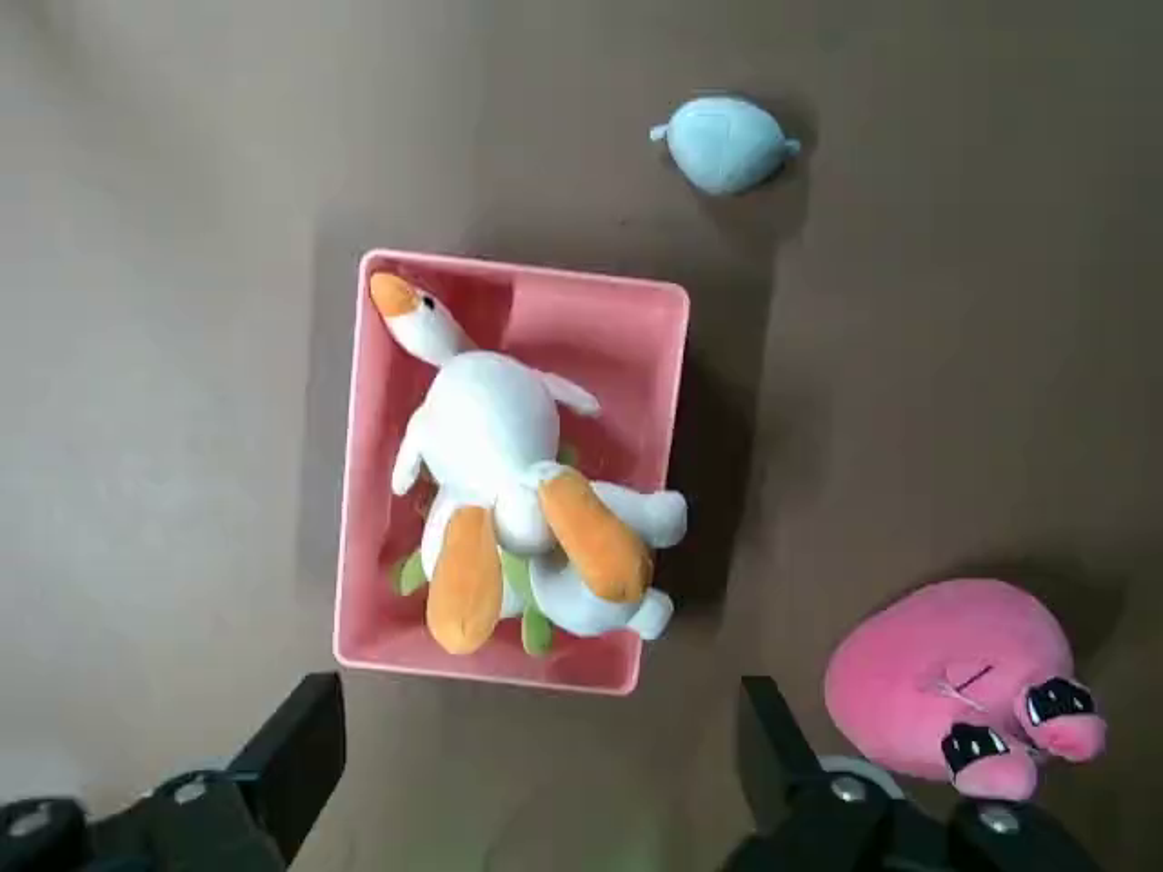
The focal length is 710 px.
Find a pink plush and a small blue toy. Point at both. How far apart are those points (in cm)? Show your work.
Pink plush: at (951, 685), depth ≈ 53.2 cm
Small blue toy: at (729, 144), depth ≈ 52.9 cm
Difference in the image plane ≈ 44.4 cm
Depth difference = 53.2 − 52.9 = 0.3 cm
Distance = √(difference in the image plane² + depth difference²) = √(44.4² + 0.3²) = 44.4 cm
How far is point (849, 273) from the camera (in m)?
0.607
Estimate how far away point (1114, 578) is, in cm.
64.8
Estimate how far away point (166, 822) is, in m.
0.092
